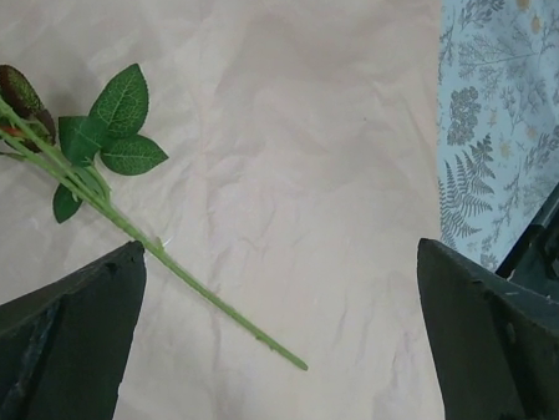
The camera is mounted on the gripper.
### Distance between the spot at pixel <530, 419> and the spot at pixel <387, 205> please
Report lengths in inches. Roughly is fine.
About 16 inches.

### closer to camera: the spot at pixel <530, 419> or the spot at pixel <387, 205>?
The spot at pixel <530, 419>.

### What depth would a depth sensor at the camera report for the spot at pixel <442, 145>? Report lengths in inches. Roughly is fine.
About 20 inches.

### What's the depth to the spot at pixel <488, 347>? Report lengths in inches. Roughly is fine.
About 4 inches.

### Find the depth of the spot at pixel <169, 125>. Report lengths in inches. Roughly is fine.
About 14 inches.

